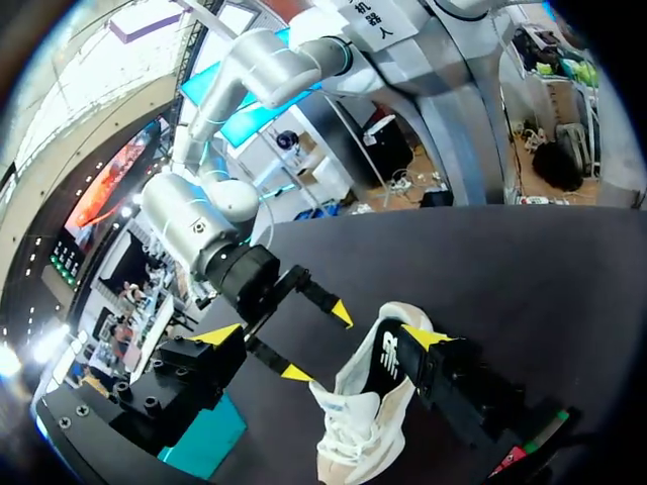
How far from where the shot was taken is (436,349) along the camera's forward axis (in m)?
0.062

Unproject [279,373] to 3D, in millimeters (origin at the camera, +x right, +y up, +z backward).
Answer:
(-49, -147, -217)

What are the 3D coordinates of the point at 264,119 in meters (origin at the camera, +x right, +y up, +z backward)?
(-0.382, 0.858, -1.211)

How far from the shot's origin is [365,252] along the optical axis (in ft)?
1.672

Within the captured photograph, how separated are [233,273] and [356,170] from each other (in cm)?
208.4

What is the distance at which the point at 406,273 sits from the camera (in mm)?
392

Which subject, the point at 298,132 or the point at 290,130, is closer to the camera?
the point at 290,130

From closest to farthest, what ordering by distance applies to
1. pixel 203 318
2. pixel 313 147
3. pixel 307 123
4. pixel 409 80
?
pixel 409 80, pixel 203 318, pixel 307 123, pixel 313 147

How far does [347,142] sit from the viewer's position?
190.3 centimetres

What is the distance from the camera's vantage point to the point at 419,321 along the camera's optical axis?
0.219 metres

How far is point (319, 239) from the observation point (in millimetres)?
675

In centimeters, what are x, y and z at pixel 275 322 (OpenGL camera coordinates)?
(-12.2, -19.9, -53.4)

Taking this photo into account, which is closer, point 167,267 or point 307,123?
point 307,123

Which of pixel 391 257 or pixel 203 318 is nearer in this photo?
pixel 391 257

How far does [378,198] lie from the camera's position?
206.6cm

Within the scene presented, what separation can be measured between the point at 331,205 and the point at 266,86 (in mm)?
1957

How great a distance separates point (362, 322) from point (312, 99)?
1907 mm

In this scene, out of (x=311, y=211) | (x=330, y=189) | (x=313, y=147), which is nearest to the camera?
(x=330, y=189)

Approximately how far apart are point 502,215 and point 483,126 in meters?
0.357

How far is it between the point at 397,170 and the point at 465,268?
6.679 ft

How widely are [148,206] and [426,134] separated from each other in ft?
2.687

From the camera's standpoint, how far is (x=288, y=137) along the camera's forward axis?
8.887 feet

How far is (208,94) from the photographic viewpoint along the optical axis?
1.140 ft
